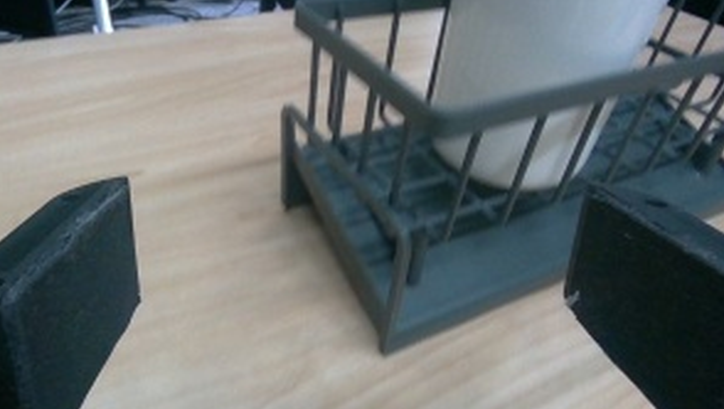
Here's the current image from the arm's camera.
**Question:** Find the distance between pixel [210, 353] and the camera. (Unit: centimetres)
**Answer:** Close to 19.6 cm.

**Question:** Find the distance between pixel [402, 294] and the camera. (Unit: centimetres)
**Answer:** Close to 18.9 cm.

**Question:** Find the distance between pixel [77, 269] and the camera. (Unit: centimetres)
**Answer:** Close to 7.3 cm.

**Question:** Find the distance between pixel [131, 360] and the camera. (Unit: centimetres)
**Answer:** Close to 18.8 cm.

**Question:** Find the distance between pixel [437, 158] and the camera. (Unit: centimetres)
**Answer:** Close to 23.0 cm.

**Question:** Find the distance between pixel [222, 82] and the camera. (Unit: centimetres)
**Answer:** Close to 35.8 cm.

